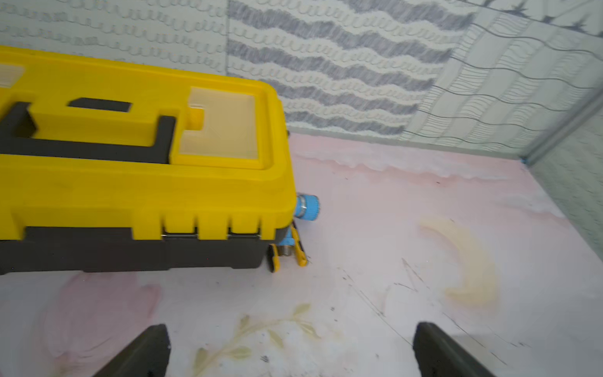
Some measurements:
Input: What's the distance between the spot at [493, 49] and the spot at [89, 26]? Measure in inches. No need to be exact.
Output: 28 in.
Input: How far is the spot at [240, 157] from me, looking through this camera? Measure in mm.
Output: 228 mm.
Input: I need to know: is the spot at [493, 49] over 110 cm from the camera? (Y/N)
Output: N.
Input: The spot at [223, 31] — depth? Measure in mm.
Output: 431 mm.
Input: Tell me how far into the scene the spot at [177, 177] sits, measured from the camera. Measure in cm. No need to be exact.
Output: 20 cm.
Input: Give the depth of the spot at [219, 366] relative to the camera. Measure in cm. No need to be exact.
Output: 28 cm.
